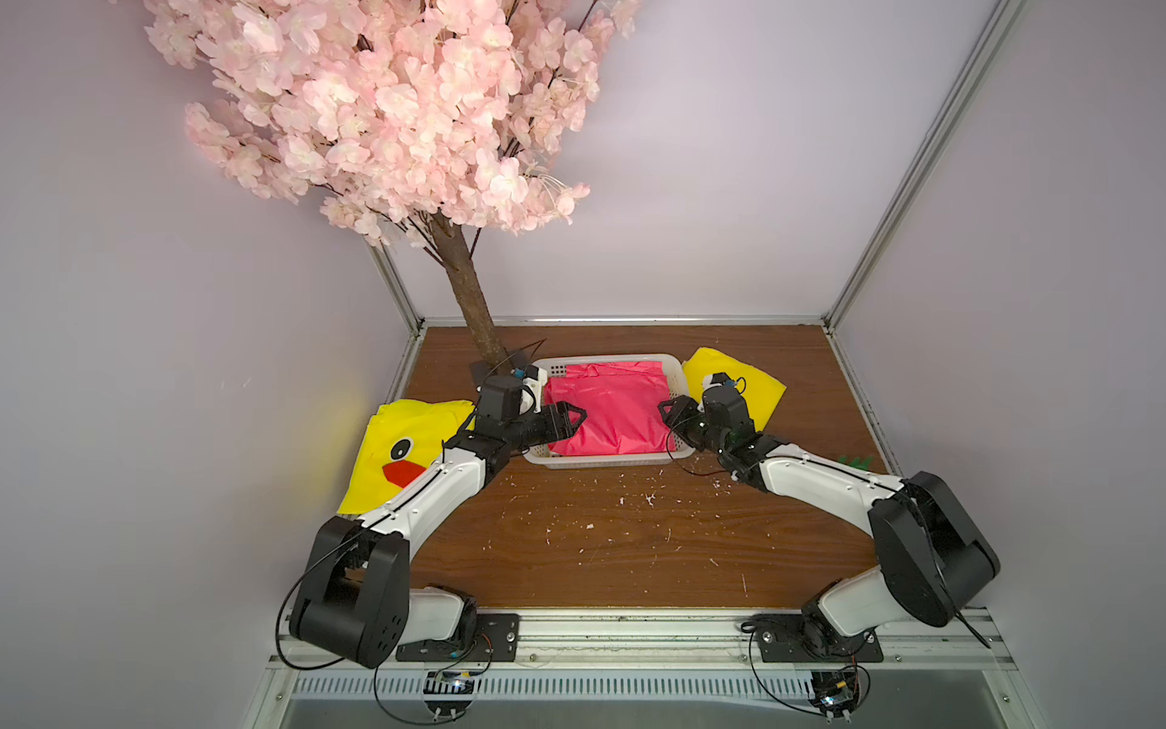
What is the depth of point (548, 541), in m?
0.86
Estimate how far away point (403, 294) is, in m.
1.17
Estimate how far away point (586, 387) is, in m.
0.98
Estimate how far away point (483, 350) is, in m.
1.01
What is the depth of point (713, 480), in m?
0.94
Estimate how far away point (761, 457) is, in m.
0.64
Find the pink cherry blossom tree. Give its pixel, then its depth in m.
(455, 132), 0.512 m
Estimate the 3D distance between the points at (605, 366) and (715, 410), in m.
0.37
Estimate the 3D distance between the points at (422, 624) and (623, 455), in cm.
44.0
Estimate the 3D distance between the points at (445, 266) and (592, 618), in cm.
69.6
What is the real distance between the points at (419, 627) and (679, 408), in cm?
52.0
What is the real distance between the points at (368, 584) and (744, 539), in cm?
69.0
